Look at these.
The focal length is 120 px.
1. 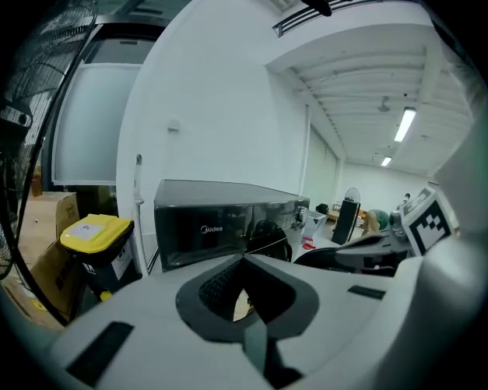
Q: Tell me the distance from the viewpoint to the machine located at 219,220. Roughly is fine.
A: 9 in
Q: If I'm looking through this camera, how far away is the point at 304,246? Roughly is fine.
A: 37 in
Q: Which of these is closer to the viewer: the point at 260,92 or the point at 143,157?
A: the point at 143,157
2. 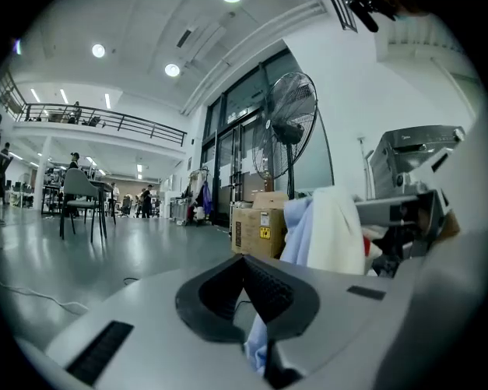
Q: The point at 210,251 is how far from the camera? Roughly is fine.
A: 48 in
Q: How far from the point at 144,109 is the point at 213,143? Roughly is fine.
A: 148 in
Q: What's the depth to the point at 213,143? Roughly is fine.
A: 144 in
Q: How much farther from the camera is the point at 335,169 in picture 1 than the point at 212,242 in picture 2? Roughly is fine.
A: 110 in
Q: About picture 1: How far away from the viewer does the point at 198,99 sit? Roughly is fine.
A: 30 in
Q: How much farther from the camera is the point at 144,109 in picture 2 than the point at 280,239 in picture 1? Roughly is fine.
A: 118 in
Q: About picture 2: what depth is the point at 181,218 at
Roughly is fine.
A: 114 in
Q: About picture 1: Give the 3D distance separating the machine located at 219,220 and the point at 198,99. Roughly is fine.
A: 41 in
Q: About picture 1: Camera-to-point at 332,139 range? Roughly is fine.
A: 118 in
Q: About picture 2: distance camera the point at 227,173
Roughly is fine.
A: 113 in
